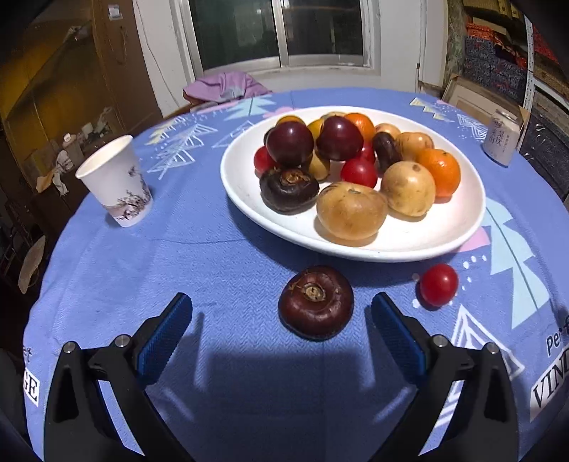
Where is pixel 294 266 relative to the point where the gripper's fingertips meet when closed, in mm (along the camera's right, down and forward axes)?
(9, -13, 18)

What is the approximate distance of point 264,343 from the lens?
116 mm

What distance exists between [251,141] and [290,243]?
135 mm

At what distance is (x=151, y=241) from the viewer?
18.0cm

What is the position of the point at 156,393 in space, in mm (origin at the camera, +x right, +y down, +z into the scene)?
(-78, 100, 93)

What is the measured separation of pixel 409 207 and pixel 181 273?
0.585 feet

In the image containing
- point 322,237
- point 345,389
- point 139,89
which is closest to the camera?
point 345,389

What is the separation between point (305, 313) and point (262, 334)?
3.2 cm

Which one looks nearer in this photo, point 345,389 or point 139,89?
point 345,389

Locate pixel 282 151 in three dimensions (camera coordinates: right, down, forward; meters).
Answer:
(0.001, -0.066, 0.164)

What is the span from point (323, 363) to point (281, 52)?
4.771 feet

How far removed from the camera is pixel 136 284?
0.148 m

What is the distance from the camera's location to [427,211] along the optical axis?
0.508 ft

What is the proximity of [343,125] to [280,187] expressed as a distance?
0.244ft

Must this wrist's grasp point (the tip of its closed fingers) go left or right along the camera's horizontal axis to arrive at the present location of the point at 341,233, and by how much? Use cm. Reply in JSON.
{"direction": "right", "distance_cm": 3.7}

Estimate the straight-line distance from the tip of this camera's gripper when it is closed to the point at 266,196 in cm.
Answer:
7.3

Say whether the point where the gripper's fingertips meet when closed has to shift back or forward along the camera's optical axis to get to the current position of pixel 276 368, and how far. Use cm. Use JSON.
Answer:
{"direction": "back", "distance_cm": 2.5}

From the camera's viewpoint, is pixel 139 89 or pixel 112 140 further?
pixel 139 89

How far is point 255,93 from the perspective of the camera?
0.806 m

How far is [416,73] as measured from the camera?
92.3cm

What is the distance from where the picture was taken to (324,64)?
1044 mm

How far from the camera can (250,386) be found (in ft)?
0.324

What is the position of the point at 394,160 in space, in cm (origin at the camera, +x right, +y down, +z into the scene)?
(10.1, -6.6, 17.0)

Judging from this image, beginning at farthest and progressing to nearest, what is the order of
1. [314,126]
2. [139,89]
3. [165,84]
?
[165,84] → [139,89] → [314,126]

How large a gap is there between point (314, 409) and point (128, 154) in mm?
248

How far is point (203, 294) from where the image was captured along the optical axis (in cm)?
14.1

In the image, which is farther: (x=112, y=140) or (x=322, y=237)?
(x=112, y=140)
